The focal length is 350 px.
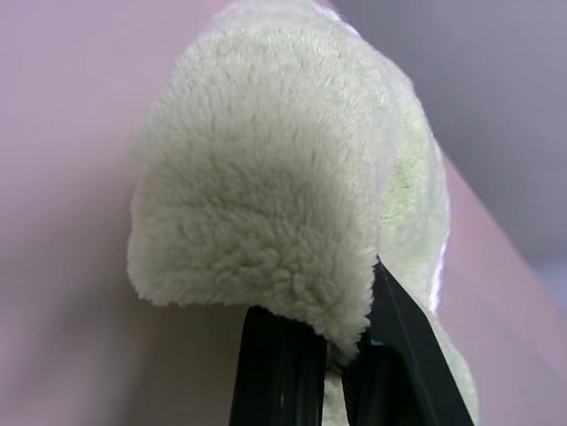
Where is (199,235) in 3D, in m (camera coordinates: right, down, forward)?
(-0.013, 0.003, 0.055)

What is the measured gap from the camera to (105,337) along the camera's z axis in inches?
4.27

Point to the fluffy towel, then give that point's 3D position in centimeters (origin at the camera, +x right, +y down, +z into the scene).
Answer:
(265,203), at (-0.3, -0.2, 5.6)

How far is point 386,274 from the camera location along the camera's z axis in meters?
0.071

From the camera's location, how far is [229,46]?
2.86 inches

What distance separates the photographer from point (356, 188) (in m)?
0.060

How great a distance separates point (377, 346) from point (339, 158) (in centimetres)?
3.2

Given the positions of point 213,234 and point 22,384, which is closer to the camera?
point 213,234

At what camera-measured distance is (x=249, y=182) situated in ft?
0.182

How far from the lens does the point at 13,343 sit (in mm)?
96

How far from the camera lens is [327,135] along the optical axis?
0.198 ft

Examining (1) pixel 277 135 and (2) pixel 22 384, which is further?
(2) pixel 22 384

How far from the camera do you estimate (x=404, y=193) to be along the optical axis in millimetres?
115

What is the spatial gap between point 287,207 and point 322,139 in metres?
0.013

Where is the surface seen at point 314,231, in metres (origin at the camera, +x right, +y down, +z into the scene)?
(0.005, 0.003, 0.056)

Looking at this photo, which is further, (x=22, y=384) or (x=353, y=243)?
(x=22, y=384)

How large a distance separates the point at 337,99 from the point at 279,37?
0.021 metres
